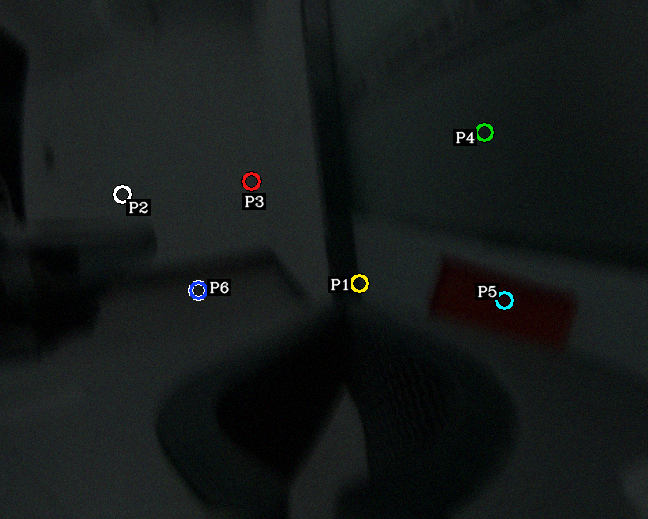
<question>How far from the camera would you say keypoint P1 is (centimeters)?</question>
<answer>142.8 cm</answer>
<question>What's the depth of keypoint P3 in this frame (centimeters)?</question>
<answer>325.6 cm</answer>
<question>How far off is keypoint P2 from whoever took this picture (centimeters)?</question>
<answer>280.9 cm</answer>
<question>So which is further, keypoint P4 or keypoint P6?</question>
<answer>keypoint P6</answer>
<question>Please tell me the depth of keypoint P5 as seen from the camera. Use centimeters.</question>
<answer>62.1 cm</answer>
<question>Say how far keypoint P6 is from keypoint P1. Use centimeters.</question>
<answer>199.3 cm</answer>
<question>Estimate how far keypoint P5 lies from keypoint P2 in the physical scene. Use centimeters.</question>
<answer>342.6 cm</answer>
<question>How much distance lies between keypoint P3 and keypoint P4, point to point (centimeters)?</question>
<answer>301.9 cm</answer>
